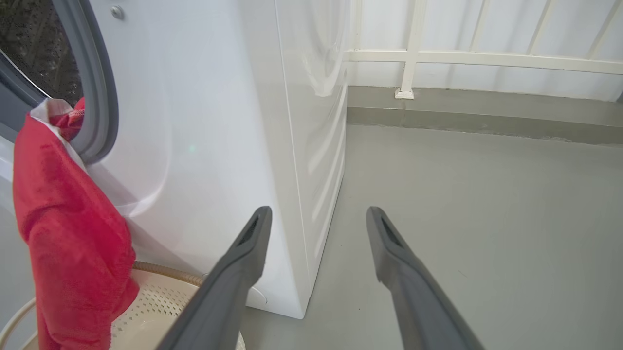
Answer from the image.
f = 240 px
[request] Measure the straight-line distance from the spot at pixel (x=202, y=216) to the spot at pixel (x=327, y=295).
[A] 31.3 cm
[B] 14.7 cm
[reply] [A]
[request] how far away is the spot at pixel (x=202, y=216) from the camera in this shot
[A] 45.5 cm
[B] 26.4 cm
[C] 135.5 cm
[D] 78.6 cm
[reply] [B]
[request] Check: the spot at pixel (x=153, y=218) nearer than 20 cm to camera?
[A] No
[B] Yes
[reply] [A]
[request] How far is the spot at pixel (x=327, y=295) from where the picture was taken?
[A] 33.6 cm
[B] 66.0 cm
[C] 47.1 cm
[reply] [C]
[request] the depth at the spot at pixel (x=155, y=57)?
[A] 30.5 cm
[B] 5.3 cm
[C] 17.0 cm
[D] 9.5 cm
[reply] [C]
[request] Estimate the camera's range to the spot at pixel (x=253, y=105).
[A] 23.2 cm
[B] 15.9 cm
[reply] [B]
